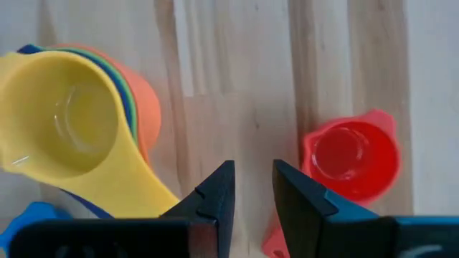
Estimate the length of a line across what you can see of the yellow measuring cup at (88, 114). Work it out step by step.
Real size ≈ 7.7 cm
Opposite edges: (88, 61), (88, 201)
Size in pixels = 201 − 61 = 140 px
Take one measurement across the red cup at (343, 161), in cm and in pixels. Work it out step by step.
Real size ≈ 6.1 cm
Opposite edges: (302, 167), (399, 153)
Size in pixels = √((399 − 302)² + (167 − 153)²) = 98 px
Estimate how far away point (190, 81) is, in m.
0.18
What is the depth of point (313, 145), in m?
0.17
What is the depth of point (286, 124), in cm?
18.4
